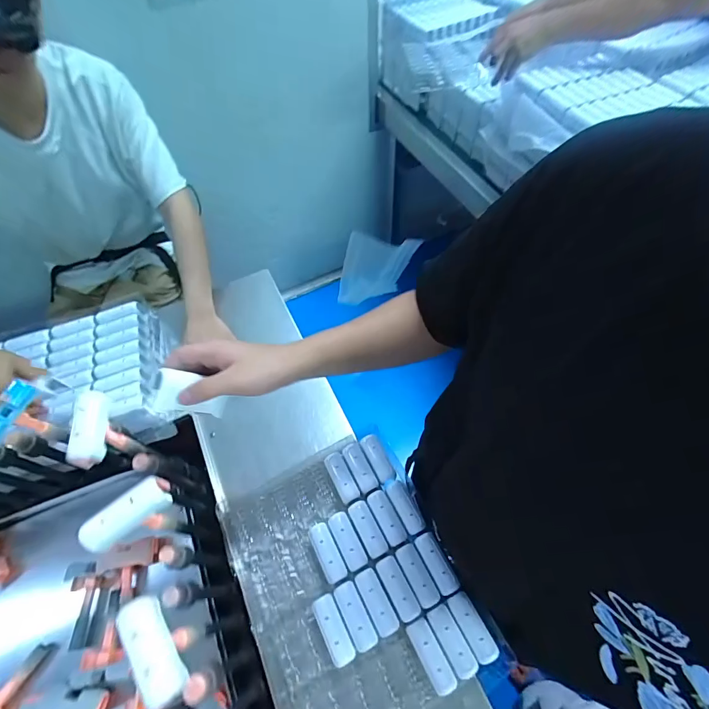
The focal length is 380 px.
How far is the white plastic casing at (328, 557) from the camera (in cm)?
52.4
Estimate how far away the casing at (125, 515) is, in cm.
35.9
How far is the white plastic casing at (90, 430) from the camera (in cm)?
41.3
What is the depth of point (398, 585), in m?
0.494
